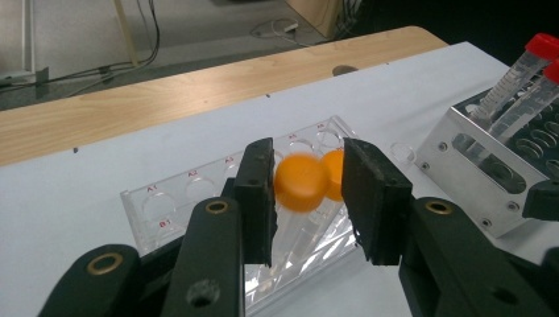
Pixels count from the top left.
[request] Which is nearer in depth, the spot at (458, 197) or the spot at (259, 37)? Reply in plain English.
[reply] Between the spot at (458, 197) and the spot at (259, 37), the one closer to the camera is the spot at (458, 197).
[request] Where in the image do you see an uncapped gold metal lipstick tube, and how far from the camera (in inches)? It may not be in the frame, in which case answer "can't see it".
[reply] can't see it
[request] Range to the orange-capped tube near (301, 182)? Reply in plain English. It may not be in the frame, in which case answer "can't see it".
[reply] From where the picture was taken, the orange-capped tube near (301, 182) is about 3.9 inches away.
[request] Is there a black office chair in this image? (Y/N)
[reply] N
